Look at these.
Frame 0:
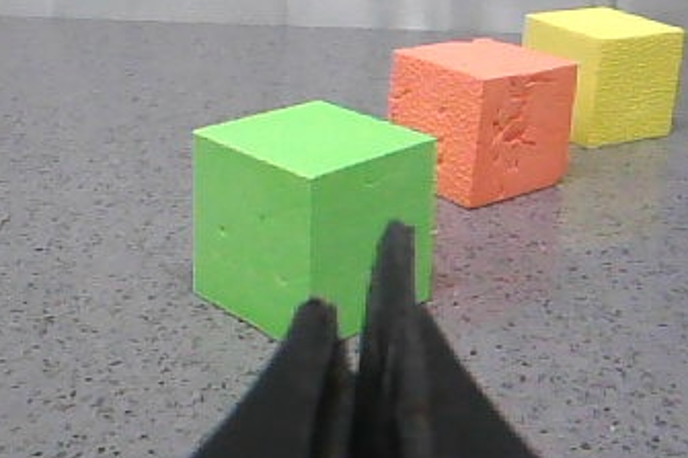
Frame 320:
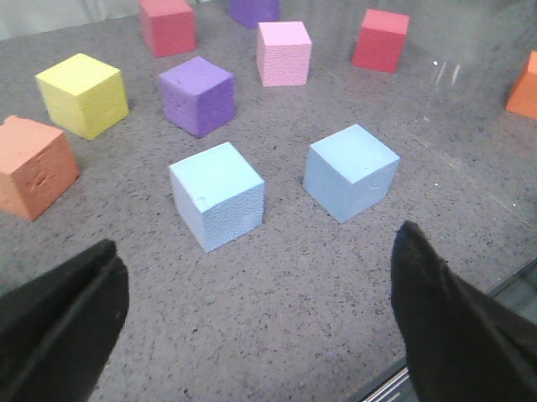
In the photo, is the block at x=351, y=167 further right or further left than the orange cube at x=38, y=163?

Right.

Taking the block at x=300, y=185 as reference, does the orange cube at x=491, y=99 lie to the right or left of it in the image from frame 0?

Right.

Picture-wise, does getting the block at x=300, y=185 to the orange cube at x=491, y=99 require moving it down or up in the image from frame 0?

Up.

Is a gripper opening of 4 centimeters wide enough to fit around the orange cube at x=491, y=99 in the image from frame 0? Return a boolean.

False

